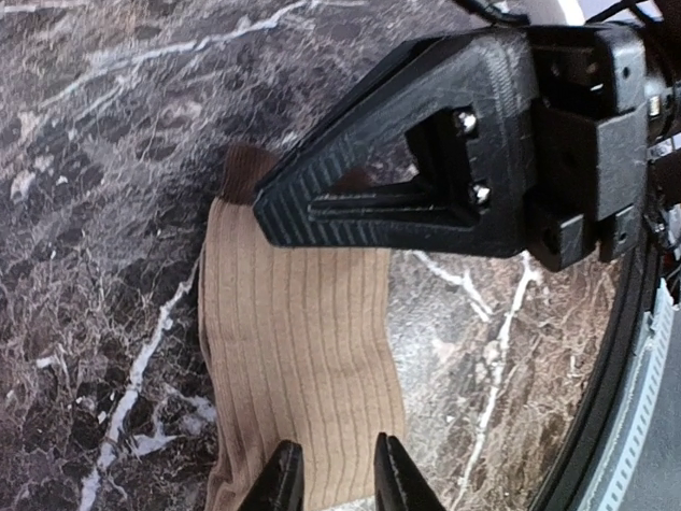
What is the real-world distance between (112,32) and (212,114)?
0.09m

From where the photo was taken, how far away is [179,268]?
5.73 inches

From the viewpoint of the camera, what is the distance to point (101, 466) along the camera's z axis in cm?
11.2

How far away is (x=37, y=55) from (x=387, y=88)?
0.20m

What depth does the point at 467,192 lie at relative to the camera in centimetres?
10.0

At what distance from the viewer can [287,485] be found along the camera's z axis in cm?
6.7

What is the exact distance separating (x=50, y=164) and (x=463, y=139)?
174 mm

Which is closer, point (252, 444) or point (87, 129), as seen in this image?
point (252, 444)

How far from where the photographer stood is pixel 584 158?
0.07 metres

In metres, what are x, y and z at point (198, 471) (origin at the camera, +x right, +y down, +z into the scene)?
(-0.058, 0.089, 0.126)

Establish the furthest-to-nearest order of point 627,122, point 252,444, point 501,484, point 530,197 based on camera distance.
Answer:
1. point 501,484
2. point 252,444
3. point 530,197
4. point 627,122

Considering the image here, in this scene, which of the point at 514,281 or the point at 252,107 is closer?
the point at 252,107

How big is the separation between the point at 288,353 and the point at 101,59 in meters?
0.18

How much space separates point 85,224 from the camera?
0.13 meters

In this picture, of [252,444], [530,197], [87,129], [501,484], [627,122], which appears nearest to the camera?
[627,122]

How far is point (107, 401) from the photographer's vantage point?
120 mm

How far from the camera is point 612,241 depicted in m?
0.08

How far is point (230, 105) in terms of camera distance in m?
0.17

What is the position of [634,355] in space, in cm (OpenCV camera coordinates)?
(26.0, 8.7, 24.7)

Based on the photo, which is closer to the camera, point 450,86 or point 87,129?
point 450,86

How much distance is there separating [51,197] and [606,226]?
0.688 feet

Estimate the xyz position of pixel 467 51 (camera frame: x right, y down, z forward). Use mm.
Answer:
(31, -50, 77)

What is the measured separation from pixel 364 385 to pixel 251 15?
0.22 m
